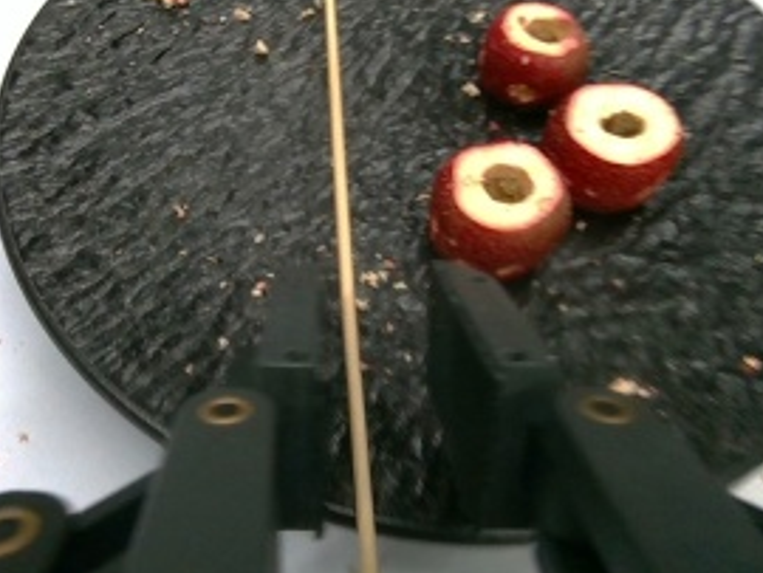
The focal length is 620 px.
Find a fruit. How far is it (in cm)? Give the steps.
Location: (498, 196)
Opposite edges: (430, 210), (569, 210)
Size in pixels = 569 - 430 = 139 px
True size ≈ 2.9 cm
Distance from the camera = focal length × true size / size in pixels = 620 × 2.9 / 139 = 12.9 cm
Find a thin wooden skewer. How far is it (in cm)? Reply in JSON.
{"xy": [360, 467], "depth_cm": 10.5}
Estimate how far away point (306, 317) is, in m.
0.086
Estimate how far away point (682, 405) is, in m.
0.118
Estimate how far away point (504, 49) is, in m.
0.159
